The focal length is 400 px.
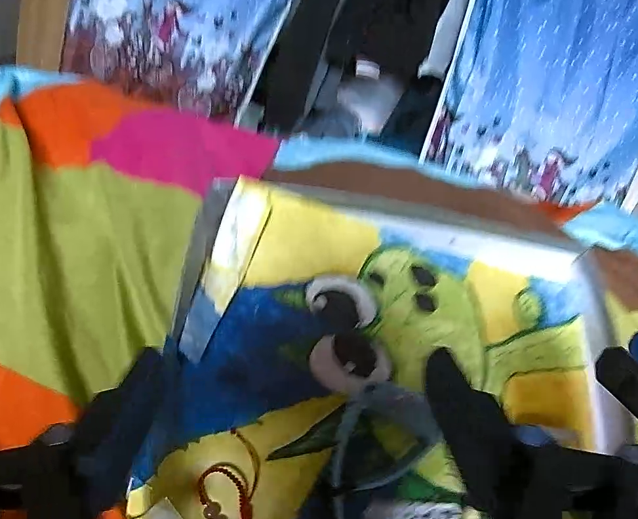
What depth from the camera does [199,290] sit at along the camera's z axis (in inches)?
9.25

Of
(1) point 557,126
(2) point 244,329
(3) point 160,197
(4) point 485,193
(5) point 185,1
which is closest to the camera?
(2) point 244,329

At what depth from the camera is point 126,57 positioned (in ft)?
2.88

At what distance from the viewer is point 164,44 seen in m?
0.86

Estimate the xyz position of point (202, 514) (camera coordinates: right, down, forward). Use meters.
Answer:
(-0.059, 0.136, 0.176)

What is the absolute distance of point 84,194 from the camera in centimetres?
30.4

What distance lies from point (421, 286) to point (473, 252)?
65 millimetres

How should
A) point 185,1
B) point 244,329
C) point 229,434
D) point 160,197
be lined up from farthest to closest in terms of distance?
point 185,1 > point 160,197 > point 244,329 > point 229,434

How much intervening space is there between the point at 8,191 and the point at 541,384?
46.8 cm

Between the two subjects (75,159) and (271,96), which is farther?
(271,96)

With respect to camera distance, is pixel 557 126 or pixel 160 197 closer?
pixel 160 197

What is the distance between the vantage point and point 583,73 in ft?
2.59

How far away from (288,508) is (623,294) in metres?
0.47

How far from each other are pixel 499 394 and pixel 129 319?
0.886 ft

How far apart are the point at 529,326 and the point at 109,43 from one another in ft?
3.64

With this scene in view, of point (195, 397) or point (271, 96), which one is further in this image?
point (271, 96)

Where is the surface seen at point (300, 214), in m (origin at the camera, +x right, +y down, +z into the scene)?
(-0.013, -0.032, 0.282)

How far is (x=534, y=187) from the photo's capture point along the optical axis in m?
0.96

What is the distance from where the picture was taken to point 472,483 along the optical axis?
7.4cm

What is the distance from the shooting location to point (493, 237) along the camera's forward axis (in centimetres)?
32.2

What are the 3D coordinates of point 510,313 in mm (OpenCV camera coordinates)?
(161, 46, 309)

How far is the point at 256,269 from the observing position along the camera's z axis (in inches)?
10.70

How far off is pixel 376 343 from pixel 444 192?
9.46 inches
